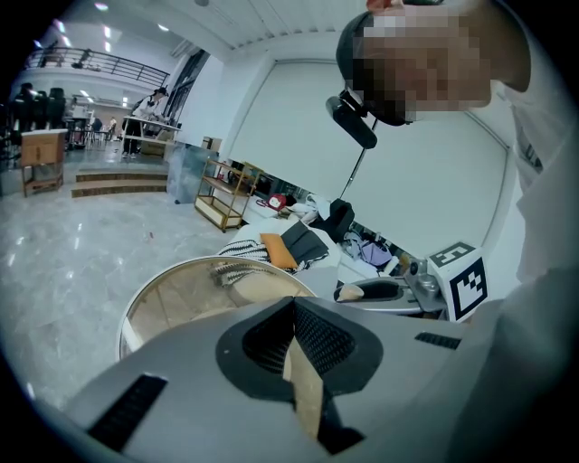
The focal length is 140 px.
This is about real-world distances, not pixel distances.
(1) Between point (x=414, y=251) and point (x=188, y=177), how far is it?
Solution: ~274.8 centimetres.
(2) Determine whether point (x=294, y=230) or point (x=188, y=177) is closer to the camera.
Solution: Point (x=294, y=230).
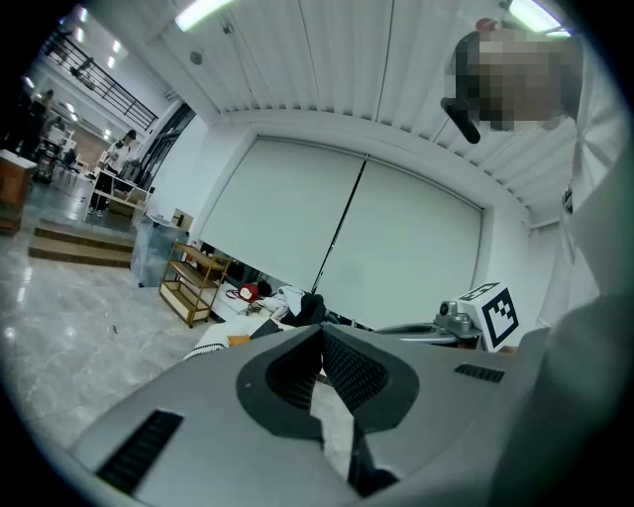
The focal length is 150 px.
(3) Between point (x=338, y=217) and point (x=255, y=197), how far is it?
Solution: ~108.4 centimetres.
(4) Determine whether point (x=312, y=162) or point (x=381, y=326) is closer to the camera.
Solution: Point (x=381, y=326).
